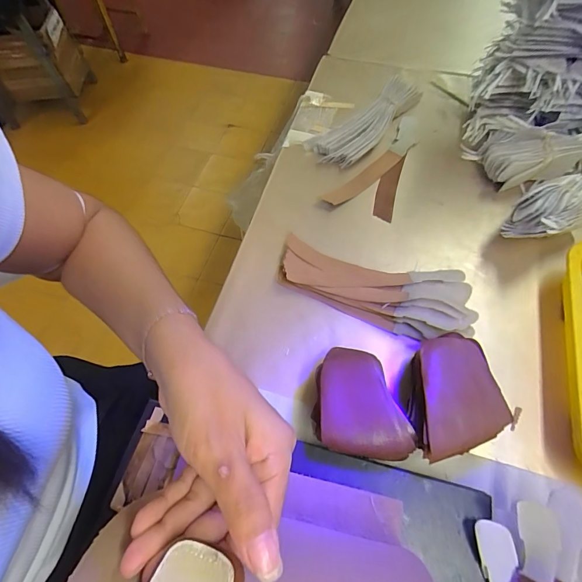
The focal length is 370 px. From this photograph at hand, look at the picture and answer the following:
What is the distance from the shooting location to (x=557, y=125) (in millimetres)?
471

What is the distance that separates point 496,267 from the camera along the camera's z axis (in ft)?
1.43

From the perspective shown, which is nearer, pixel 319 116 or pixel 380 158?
pixel 380 158

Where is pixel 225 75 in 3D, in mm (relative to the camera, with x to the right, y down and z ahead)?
(-317, -1042, 1783)

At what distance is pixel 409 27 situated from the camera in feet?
2.97

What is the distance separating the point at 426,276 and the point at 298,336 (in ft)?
0.53

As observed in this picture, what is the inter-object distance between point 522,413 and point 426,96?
1.563 ft

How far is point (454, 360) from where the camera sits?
0.32 metres

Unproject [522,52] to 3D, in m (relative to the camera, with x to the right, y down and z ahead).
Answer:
(0.280, -0.289, 0.447)

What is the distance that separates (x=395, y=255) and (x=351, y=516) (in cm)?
27.6

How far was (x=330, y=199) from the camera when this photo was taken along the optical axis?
1.587 feet

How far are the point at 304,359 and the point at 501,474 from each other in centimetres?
20.3

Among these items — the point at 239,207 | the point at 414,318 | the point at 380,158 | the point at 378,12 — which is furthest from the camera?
the point at 378,12

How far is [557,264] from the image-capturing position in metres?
0.43

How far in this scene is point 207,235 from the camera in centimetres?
137.1

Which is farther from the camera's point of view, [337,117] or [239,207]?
[239,207]

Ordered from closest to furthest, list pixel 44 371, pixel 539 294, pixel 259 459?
pixel 259 459 → pixel 44 371 → pixel 539 294

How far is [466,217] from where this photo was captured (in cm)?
46.9

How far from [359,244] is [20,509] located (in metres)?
0.38

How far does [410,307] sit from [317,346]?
105mm

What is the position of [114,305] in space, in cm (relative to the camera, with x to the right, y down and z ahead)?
(-13.3, 1.1, 27.8)

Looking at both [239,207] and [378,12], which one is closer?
[239,207]

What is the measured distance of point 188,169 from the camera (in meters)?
1.61
